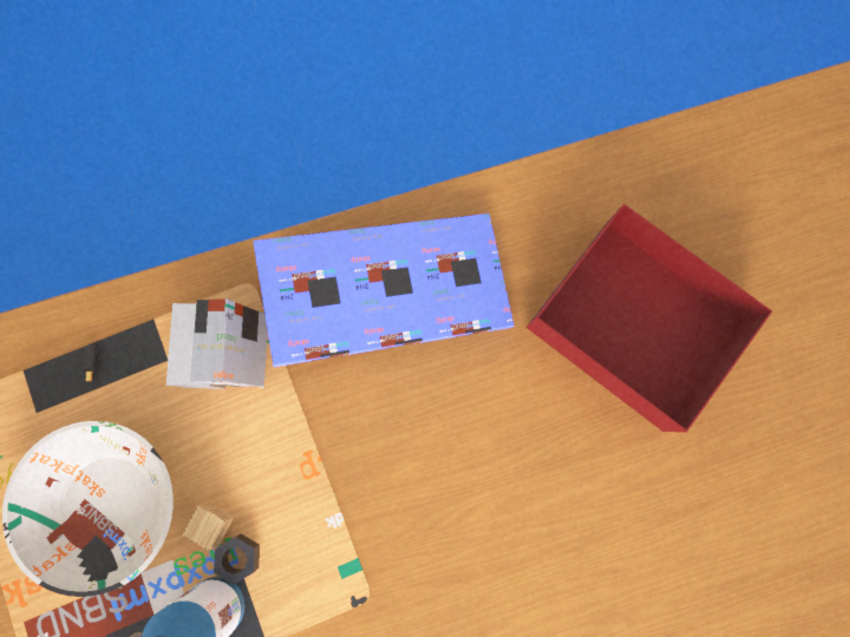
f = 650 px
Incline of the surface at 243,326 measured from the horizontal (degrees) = 79
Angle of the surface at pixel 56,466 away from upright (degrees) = 42
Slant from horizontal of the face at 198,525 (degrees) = 0
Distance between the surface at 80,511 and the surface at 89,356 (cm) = 15.4
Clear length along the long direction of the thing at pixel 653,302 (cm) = 17.2
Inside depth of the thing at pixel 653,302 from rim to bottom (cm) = 6.1
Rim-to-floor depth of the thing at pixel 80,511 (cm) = 4.0
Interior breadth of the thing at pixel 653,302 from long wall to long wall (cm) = 14.2
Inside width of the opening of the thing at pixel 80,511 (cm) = 15.1
